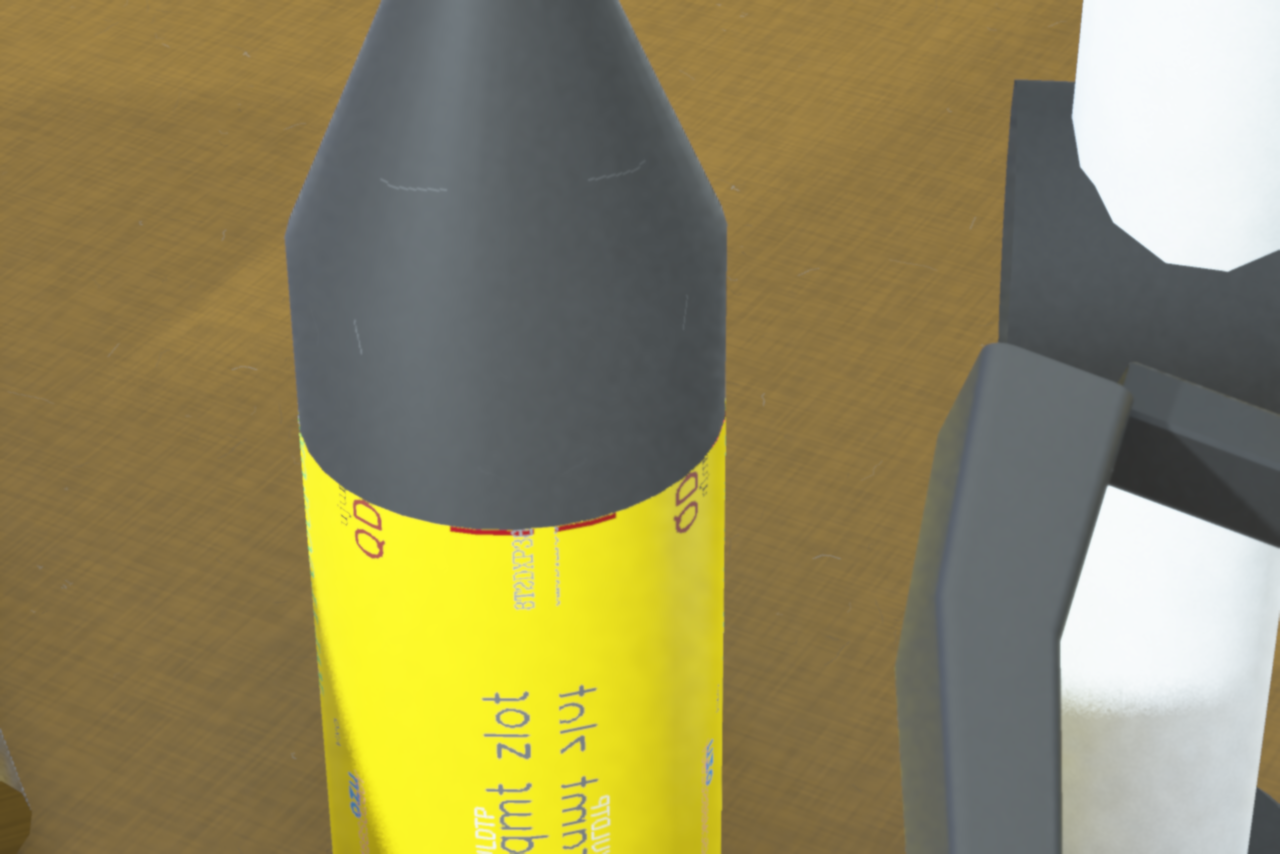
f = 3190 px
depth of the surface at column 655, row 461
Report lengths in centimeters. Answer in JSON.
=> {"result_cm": 54.0}
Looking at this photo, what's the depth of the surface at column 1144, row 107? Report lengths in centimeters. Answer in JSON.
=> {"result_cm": 51.1}
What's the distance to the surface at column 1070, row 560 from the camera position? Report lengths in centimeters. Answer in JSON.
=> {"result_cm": 29.8}
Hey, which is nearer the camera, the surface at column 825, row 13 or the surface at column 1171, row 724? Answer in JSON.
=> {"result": "surface at column 1171, row 724"}
